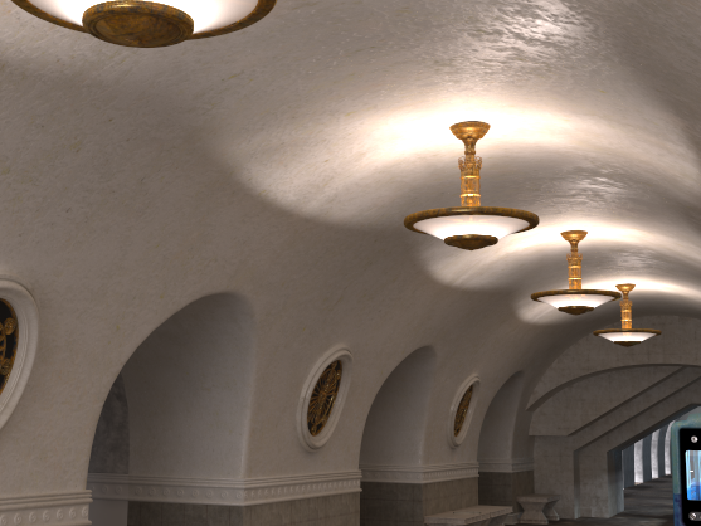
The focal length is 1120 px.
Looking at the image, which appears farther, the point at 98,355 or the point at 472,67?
the point at 98,355

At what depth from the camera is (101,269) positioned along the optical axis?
7708 mm

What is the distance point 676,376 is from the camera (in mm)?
23214

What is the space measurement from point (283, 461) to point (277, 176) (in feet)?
13.7

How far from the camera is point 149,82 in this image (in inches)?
254

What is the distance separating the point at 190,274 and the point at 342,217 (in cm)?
176

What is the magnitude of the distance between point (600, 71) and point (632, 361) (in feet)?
53.2

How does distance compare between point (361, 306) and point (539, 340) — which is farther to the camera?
point (539, 340)

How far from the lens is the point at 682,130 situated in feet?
22.9

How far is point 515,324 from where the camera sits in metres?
17.8

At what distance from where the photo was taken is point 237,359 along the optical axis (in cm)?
1064

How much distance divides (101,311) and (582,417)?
16597mm

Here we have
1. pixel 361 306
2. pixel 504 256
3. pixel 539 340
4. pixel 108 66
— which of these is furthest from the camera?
pixel 539 340

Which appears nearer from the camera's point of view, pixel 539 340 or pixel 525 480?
pixel 539 340

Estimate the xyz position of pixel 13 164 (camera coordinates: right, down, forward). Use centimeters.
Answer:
(-194, -57, 631)

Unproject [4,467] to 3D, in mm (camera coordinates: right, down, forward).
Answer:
(-2306, 1363, 7347)

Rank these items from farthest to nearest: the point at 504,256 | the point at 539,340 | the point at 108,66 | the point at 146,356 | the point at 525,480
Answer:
the point at 525,480 → the point at 539,340 → the point at 504,256 → the point at 146,356 → the point at 108,66

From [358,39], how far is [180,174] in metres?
1.71

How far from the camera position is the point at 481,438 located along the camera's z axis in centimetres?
2217

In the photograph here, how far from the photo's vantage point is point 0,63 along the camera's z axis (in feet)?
18.3

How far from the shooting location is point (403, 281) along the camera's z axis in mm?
12540

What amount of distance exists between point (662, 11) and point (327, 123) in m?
3.46

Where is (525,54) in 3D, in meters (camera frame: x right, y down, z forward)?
(1.04, -1.24, 6.68)
